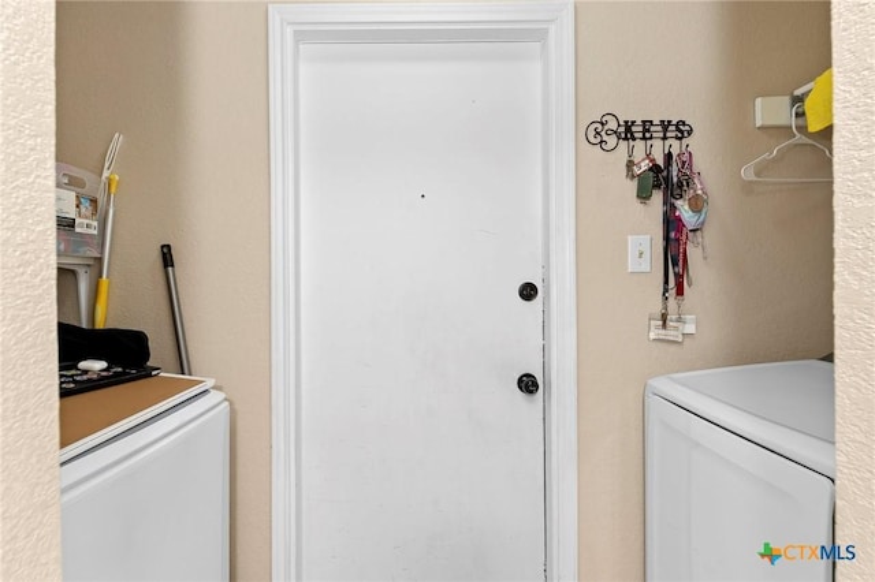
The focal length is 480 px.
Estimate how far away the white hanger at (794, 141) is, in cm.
137.4
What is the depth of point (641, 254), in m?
1.41
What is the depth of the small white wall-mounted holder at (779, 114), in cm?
138.8
